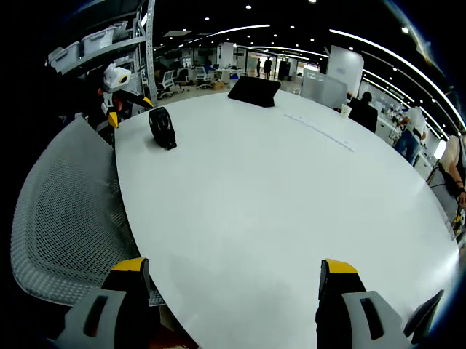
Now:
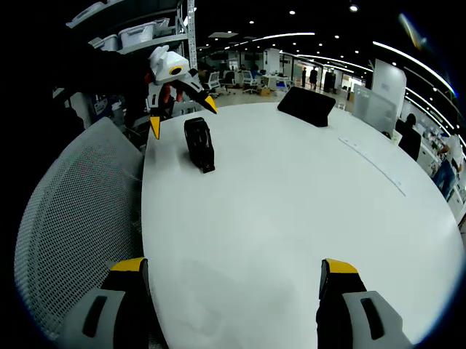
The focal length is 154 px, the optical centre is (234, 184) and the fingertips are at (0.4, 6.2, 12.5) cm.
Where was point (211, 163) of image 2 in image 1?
[173, 140]
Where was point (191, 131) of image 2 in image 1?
[156, 117]
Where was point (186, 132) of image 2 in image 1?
[151, 120]
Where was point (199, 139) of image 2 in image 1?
[163, 123]
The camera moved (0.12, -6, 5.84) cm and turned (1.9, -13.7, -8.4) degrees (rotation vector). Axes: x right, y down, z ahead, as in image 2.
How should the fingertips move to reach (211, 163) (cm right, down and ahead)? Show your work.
Same point in image 1: (173, 140)
Lens distortion: too large to triangulate
Estimated depth: about 29.5 cm
Right of the camera: about -4.4 cm
Down from the camera: about -4.2 cm
Offset = (right, down, depth) - fingertips = (-4.4, -4.2, 29.5) - (0.4, 6.2, 12.5) = (-4.8, -10.4, 17.0) cm
Would the fingertips close on that exact spot? no
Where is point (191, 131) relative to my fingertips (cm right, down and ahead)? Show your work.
Same point in image 1: (156, 117)
Lens distortion: too large to triangulate
Estimated depth: about 28.5 cm
Right of the camera: about -8.5 cm
Down from the camera: about -10.6 cm
Offset = (right, down, depth) - fingertips = (-8.5, -10.6, 28.5) - (0.4, 6.2, 12.5) = (-8.9, -16.8, 16.0) cm
Would the fingertips close on that exact spot? no
